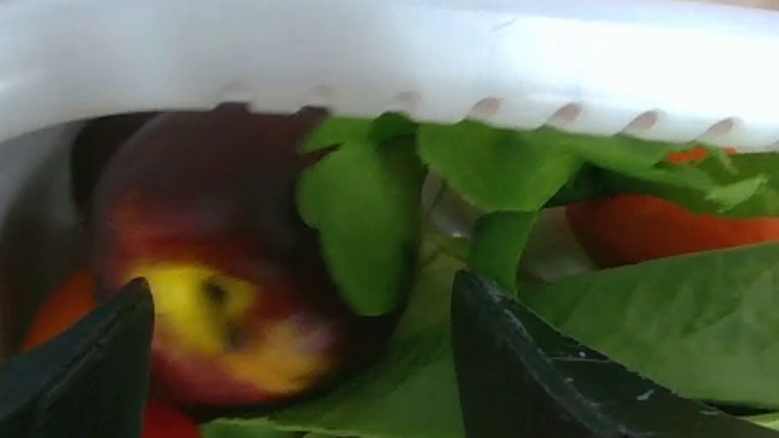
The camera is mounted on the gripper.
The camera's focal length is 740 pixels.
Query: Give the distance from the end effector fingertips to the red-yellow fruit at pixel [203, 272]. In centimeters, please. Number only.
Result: 2.1
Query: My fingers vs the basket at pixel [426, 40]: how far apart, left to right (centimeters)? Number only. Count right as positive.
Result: 1.6
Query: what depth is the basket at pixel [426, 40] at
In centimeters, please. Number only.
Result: 9.8
